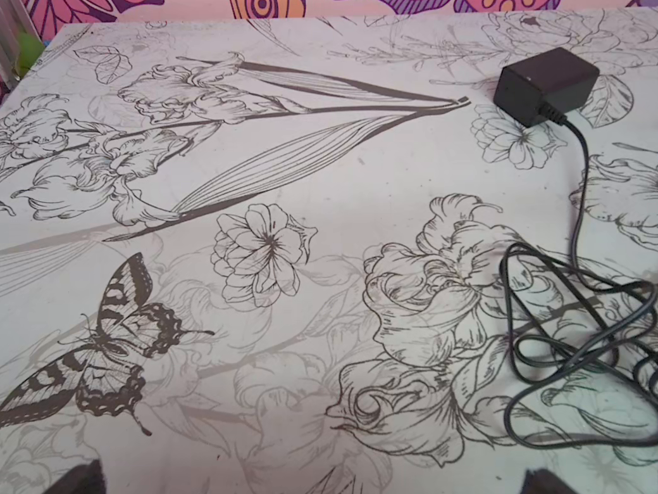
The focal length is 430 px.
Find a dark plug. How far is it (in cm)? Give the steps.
Pixel: (550, 77)
Opposite edges: (536, 55), (554, 109)
Size in pixels = √((554 - 536)² + (109 - 55)²) = 57 px
Physical size ≈ 3.7 cm
Distance from the camera = focal length · physical size / size in pixels = 430 · 3.7 / 57 = 27.9 cm
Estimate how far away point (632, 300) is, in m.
0.196
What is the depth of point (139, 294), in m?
0.208
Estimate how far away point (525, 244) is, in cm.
21.5
